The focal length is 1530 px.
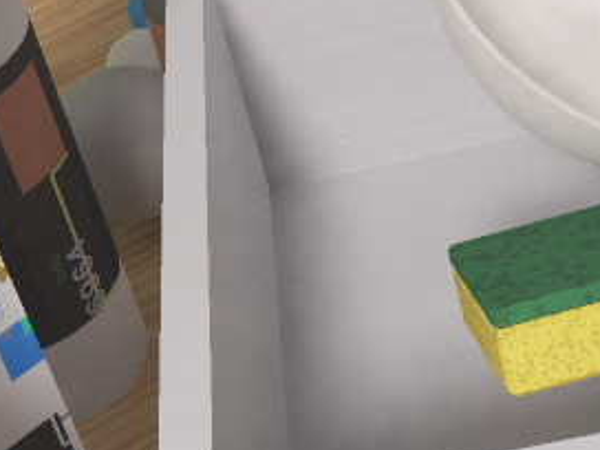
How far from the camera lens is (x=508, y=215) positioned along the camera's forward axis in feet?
2.00

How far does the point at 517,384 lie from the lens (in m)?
0.43

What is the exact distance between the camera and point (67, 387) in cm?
56.4

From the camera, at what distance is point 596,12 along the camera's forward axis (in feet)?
1.78

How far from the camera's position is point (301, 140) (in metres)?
0.64
